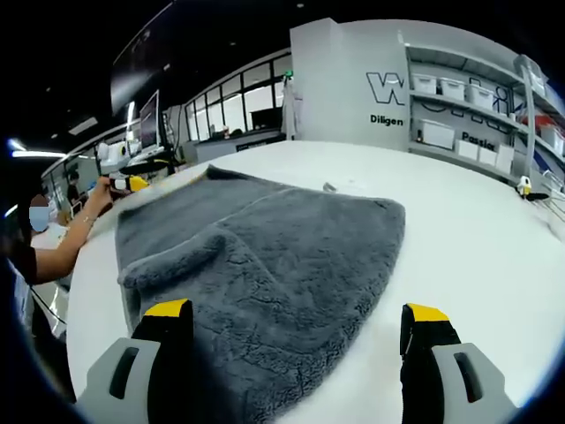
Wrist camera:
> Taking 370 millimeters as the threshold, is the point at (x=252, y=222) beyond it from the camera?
No
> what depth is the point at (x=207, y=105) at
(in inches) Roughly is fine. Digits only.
184
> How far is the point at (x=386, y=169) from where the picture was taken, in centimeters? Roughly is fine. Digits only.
48
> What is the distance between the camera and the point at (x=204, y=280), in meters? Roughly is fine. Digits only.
0.16
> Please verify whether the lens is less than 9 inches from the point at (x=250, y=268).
Yes
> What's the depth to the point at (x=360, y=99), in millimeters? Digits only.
2054
